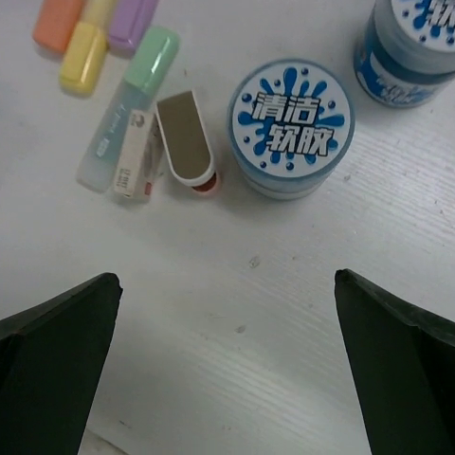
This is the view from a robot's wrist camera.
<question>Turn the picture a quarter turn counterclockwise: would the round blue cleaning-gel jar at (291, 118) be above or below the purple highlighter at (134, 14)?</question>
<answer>Above</answer>
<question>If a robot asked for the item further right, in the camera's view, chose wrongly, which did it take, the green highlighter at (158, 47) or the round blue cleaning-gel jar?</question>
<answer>The green highlighter</answer>
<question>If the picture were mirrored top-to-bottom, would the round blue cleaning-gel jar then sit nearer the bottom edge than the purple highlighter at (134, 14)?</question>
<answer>No</answer>
